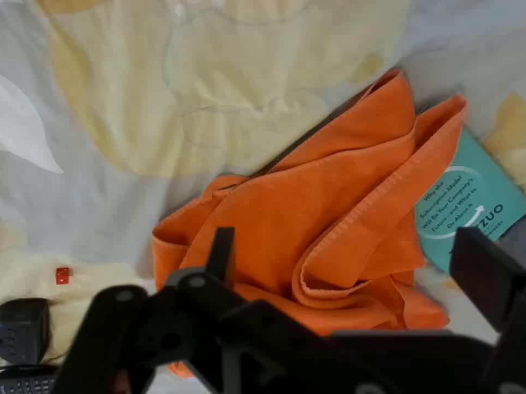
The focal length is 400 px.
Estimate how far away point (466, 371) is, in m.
0.084
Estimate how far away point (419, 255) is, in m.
0.584
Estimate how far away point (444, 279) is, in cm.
64.6
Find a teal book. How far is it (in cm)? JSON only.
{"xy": [470, 203], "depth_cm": 57.1}
